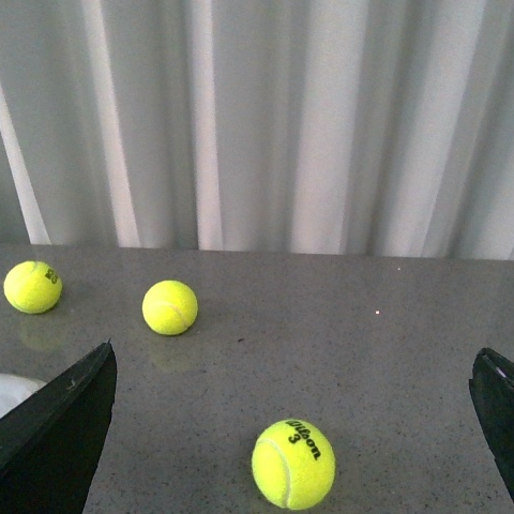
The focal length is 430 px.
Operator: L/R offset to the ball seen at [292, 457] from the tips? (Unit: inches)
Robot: Roughly 0.9 in to the right.
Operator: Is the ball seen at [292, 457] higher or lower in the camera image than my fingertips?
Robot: In the camera image, the ball seen at [292, 457] appears lower than the fingertips.
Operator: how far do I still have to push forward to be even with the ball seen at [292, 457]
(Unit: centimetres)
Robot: Approximately 13.1 cm.
